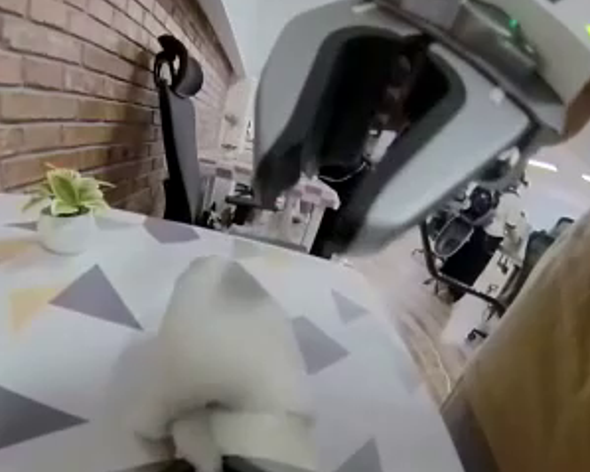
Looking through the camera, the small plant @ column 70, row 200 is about 23.3 cm away.
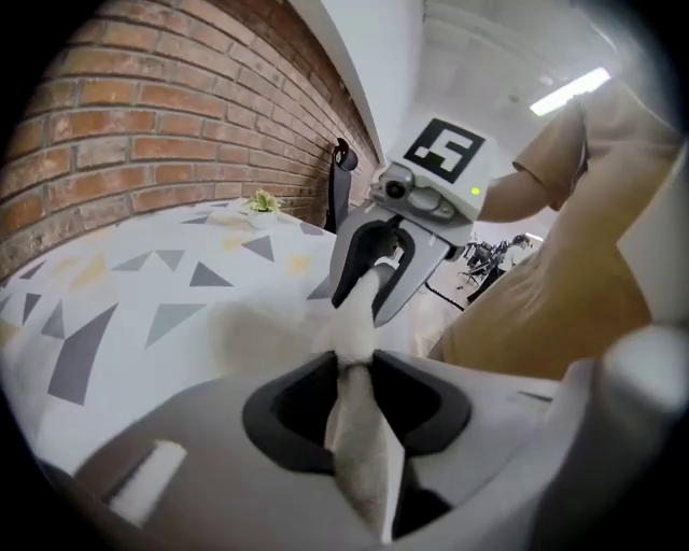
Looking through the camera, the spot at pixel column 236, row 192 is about 45.3 cm away.
